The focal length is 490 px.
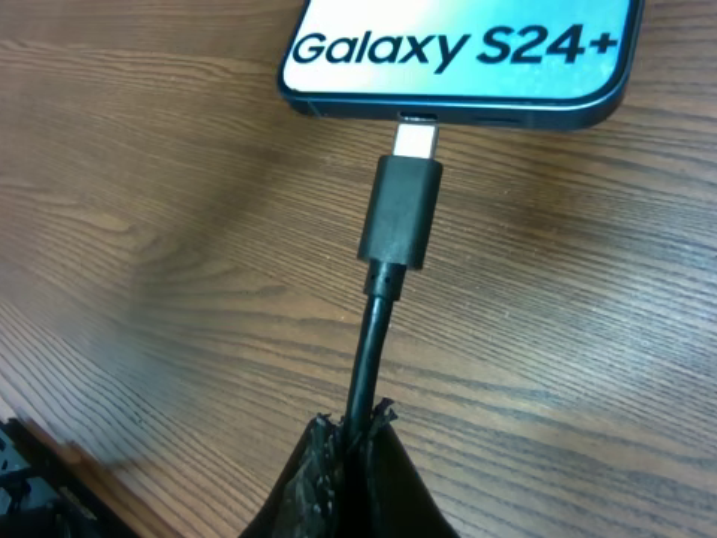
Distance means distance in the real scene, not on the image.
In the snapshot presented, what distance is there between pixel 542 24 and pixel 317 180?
256 mm

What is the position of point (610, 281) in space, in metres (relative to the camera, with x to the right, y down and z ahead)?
(0.126, 0.006, 0.240)

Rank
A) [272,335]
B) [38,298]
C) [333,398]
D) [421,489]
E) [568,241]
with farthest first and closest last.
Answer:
[38,298] → [272,335] → [333,398] → [568,241] → [421,489]

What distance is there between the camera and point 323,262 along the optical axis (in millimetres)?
323

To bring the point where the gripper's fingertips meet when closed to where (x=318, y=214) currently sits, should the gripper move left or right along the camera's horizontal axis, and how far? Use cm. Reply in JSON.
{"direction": "left", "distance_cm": 2.8}

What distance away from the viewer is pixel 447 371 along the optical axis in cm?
26.9

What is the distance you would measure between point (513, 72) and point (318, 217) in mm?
247

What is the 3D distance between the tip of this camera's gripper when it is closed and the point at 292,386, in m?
0.227

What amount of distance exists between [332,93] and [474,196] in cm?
19.0

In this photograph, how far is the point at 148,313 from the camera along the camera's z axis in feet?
1.286

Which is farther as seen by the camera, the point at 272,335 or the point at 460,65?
the point at 272,335

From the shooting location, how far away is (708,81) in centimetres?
23.8

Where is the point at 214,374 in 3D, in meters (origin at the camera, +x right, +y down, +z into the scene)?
(-0.102, 0.075, 0.346)

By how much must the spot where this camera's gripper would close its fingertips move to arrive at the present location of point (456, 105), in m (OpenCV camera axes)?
(0.019, -0.067, 0.001)

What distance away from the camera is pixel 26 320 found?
0.472m

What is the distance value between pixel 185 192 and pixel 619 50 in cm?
37.1

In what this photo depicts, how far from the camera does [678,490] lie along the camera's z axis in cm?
20.9

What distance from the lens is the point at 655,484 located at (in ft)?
0.702

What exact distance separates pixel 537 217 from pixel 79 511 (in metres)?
0.367

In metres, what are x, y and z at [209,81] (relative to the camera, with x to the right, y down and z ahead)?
(-0.129, -0.163, 0.420)

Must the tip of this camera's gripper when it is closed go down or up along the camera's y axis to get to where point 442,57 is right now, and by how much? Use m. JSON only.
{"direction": "up", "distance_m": 0.078}

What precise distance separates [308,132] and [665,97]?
0.223 meters

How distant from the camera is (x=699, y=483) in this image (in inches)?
8.14

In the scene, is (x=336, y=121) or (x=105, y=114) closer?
(x=336, y=121)

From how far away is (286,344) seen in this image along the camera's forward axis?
323 millimetres

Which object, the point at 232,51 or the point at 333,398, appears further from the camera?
the point at 232,51

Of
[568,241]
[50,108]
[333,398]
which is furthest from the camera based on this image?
[50,108]
